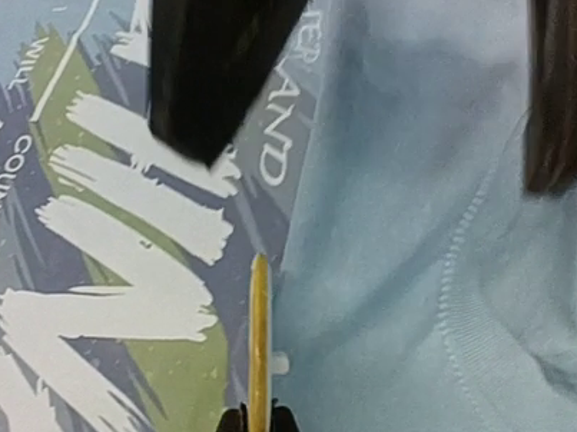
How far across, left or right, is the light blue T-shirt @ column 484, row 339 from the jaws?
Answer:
Right: 3.0 in
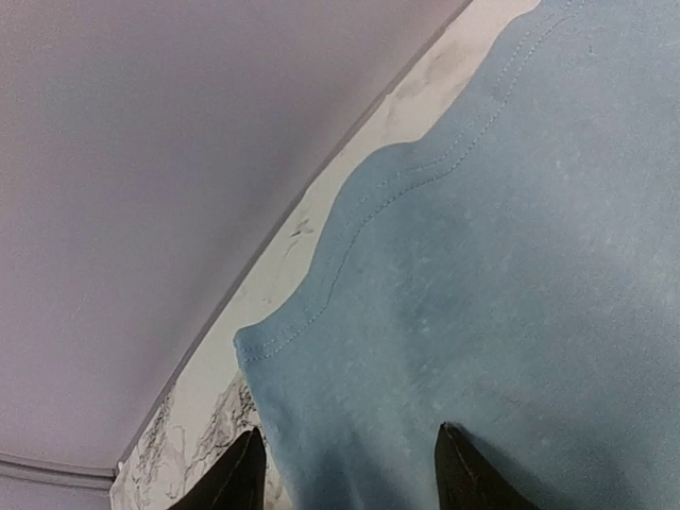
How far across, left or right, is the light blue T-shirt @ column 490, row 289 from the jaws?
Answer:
Right: 1.6 in
